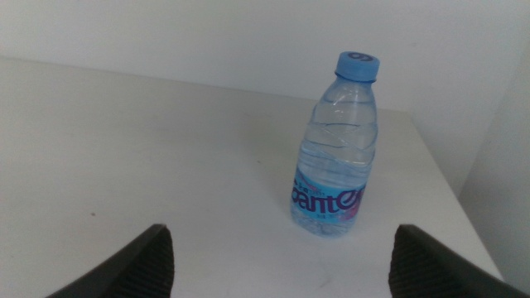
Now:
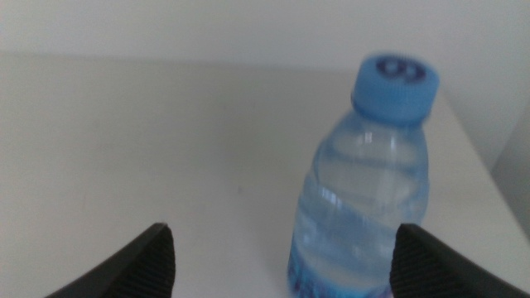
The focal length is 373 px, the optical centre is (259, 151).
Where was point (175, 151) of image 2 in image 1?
[214, 134]
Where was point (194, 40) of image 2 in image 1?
[230, 65]
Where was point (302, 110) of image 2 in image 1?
[307, 121]
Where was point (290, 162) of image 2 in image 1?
[296, 150]
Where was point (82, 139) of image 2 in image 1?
[147, 120]
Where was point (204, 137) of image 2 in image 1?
[234, 129]
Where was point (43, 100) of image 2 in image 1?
[116, 94]
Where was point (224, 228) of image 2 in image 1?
[248, 180]
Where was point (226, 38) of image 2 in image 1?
[255, 66]
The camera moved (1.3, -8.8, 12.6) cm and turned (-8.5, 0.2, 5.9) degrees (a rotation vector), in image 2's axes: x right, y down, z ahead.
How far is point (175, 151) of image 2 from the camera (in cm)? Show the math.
Match in image 1: (214, 134)
Lens distortion: small
Without the rotation = (214, 134) rotated by (8.5, -0.2, -5.9) degrees = (207, 83)
Disparity in y = 83 - 151 = -68 px
Pixels from centre = 83 - 151 = -68 px
Depth = (focal length * move down - pixels from centre * move ahead) / disparity = (373 * (-8.8) - (-68) * 12.6) / (-68) = (-3282.4 - (-856.8)) / (-68) = -2425.6 / (-68) = 35.7 cm
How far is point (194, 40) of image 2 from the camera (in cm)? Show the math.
Match in image 1: (230, 65)
Lens distortion: small
Without the rotation = (230, 65) rotated by (8.5, -0.2, -5.9) degrees = (215, 8)
Disparity in y = 8 - 40 = -32 px
Pixels from centre = 8 - 151 = -143 px
Depth = (focal length * move down - pixels from centre * move ahead) / disparity = (373 * (-8.8) - (-143) * 12.6) / (-32) = (-3282.4 - (-1801.8)) / (-32) = -1480.6 / (-32) = 46.3 cm
